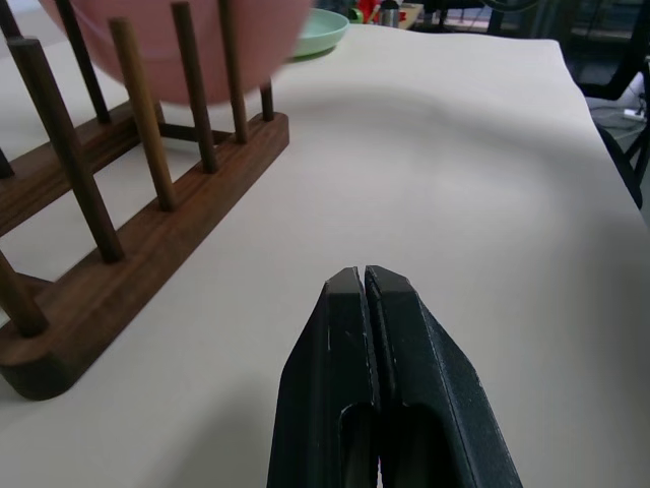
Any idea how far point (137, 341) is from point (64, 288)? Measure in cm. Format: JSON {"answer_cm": 3.4}
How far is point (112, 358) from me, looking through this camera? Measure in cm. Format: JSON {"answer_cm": 14.4}
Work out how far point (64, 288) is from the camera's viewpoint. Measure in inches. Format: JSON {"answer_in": 5.9}
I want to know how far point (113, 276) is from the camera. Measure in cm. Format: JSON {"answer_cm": 15.5}
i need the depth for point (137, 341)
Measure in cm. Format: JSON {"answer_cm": 15.0}
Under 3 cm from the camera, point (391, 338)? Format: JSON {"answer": false}
